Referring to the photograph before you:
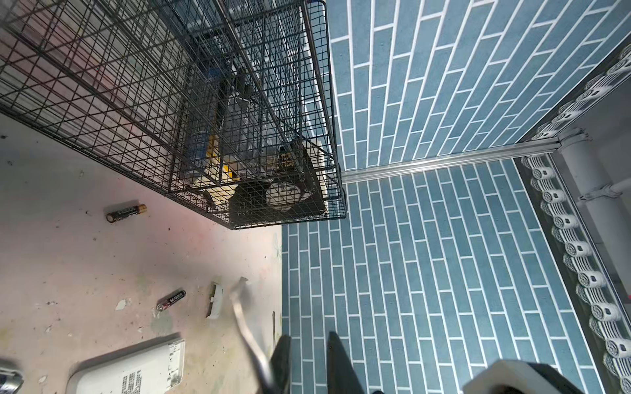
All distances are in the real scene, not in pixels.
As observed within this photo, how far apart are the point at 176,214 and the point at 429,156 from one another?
808 mm

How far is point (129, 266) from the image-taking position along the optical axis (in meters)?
0.261

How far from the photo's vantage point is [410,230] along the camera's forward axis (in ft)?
2.498

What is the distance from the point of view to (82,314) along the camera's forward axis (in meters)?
0.212

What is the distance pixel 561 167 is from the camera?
0.707 metres

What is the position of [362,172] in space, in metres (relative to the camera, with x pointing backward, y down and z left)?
(-0.845, -0.151, -0.213)

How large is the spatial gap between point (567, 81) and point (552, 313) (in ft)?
1.816

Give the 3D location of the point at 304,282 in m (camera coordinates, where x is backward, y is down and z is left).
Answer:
(-0.803, 0.230, 0.007)

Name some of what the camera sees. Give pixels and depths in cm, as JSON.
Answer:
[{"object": "counter", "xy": [68, 266], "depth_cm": 20.6}]

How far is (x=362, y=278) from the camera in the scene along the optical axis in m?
0.757

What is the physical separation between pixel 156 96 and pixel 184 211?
0.162 meters

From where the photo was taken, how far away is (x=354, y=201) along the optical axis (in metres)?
0.843

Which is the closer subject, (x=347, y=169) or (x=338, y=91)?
(x=338, y=91)

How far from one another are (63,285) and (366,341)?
0.720 meters

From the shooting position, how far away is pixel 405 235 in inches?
30.01

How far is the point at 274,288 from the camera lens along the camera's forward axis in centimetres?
68.8

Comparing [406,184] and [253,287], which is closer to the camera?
[253,287]

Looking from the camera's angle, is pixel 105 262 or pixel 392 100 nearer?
pixel 105 262
